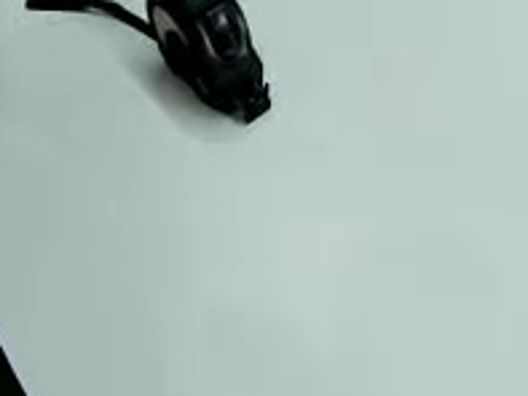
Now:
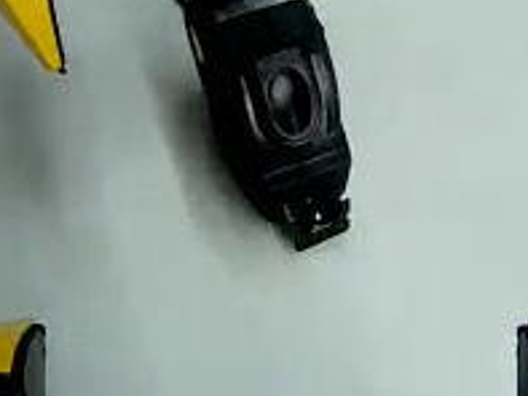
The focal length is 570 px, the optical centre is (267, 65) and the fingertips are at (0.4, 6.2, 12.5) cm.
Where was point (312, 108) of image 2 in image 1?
[239, 33]
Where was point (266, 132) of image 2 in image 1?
[216, 52]
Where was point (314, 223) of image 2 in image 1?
[251, 102]
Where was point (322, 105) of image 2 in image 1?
[243, 33]
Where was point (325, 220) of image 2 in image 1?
[257, 99]
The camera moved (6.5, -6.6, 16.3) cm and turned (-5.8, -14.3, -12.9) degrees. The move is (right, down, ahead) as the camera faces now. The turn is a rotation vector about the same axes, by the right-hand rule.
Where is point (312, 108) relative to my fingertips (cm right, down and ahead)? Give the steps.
Match in image 1: (239, 33)
Lens distortion: small
With the camera's turn undone = (239, 33) rotated by (5.8, 14.3, 12.9) degrees = (397, -16)
Disparity in y = -16 − 108 = -124 px
Pixels from centre = -16 − 65 = -81 px
Depth = (focal length × move down − pixels from centre × move ahead) ÷ disparity = (570 × (-6.6) − (-81) × 16.3) ÷ (-124) = (-3762 − (-1320.3)) ÷ (-124) = -2441.7 ÷ (-124) = 19.7 cm
Right of the camera = (x − centre x) × depth ÷ focal length = (312 − 267) × 19.7 ÷ 570 = 1.6 cm
Down from the camera = (y − centre y) × depth ÷ focal length = (108 − 65) × 19.7 ÷ 570 = 1.5 cm
Offset = (right, down, depth) − fingertips = (1.6, 1.5, 19.7) − (0.4, 6.2, 12.5) = (1.2, -4.7, 7.2) cm
Would closing now pinch that exact spot? no
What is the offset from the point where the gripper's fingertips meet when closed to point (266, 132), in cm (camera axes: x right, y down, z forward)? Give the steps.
Match in image 1: (216, 52)
Lens distortion: small
With the camera's turn undone = (216, 52) rotated by (5.8, 14.3, 12.9) degrees = (369, -1)
Disparity in y = -1 − 132 = -133 px
Pixels from centre = -1 − 65 = -66 px
Depth = (focal length × move down − pixels from centre × move ahead) ÷ disparity = (570 × (-6.6) − (-66) × 16.3) ÷ (-133) = (-3762 − (-1075.8)) ÷ (-133) = -2686.2 ÷ (-133) = 20.2 cm
Right of the camera = (x − centre x) × depth ÷ focal length = (266 − 267) × 20.2 ÷ 570 = 0.0 cm
Down from the camera = (y − centre y) × depth ÷ focal length = (132 − 65) × 20.2 ÷ 570 = 2.4 cm
Offset = (right, down, depth) − fingertips = (0.0, 2.4, 20.2) − (0.4, 6.2, 12.5) = (-0.4, -3.8, 7.7) cm
Would closing now pinch that exact spot? no
